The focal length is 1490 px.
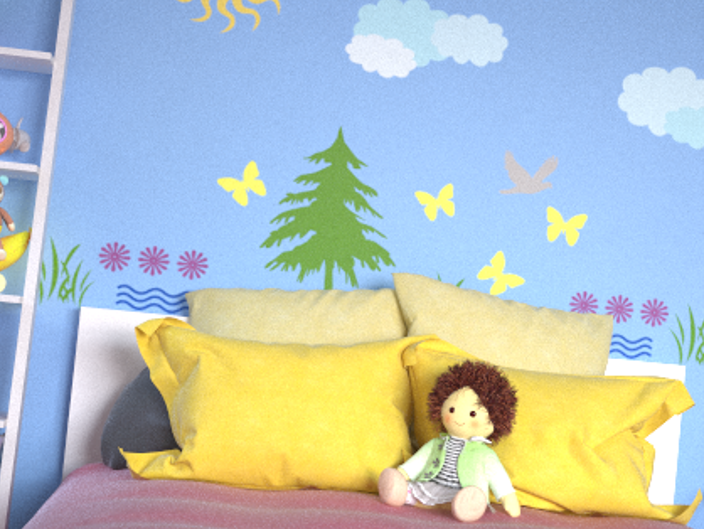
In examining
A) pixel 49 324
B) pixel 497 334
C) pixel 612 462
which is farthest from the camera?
pixel 49 324

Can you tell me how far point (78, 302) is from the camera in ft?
12.4

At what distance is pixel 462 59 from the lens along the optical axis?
389 centimetres

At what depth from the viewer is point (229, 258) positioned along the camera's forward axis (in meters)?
3.81

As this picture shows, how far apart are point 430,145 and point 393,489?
1192 mm

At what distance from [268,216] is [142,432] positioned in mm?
727

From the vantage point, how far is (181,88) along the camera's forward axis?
3817mm

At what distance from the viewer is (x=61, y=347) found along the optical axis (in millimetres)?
3764

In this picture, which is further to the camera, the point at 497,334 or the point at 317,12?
the point at 317,12

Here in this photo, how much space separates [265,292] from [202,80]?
60 cm

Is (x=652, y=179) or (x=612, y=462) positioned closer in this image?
(x=612, y=462)

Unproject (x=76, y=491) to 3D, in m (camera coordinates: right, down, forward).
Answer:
(-0.56, 0.46, 3.09)

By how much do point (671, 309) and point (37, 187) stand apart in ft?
5.43

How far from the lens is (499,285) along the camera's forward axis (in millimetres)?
3882

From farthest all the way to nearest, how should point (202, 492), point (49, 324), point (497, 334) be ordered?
point (49, 324) → point (497, 334) → point (202, 492)

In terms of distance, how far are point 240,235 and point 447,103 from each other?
25.1 inches

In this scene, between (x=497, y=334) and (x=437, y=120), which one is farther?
(x=437, y=120)

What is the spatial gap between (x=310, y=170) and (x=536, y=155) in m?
0.60

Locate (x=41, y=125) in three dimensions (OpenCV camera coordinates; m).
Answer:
(-0.77, -0.35, 3.78)

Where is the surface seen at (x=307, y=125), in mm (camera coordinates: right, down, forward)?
(-113, -357, 3847)

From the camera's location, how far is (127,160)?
3798 mm

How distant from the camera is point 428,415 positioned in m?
3.10

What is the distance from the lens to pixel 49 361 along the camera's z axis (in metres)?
3.76
